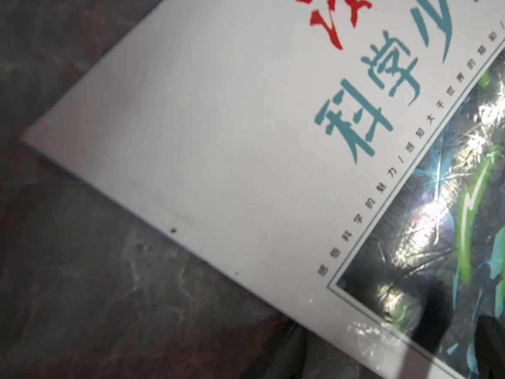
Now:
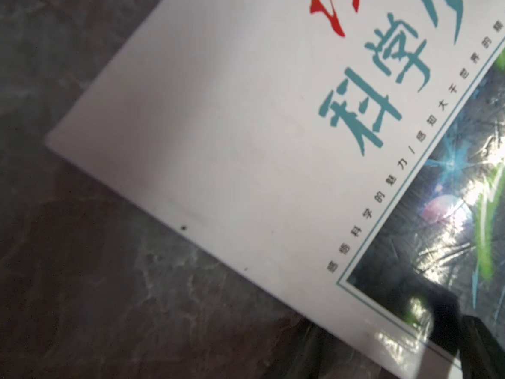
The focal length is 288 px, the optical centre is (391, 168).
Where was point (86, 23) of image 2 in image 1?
[88, 2]
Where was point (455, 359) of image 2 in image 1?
[435, 358]
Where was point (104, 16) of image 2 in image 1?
out of view
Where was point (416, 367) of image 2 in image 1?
[399, 366]
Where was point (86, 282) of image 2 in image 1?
[65, 272]
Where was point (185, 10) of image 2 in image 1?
[197, 1]
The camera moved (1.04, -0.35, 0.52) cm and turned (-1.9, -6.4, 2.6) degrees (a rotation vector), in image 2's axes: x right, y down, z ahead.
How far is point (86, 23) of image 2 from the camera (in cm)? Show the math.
In image 1: (88, 2)
Lens distortion: small, but non-square pixels can throw off triangulation
Depth by eye ≈ 8.1 cm
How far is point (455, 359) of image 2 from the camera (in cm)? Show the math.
In image 1: (435, 358)
Lens distortion: small, but non-square pixels can throw off triangulation
Depth by eye ≈ 10.8 cm
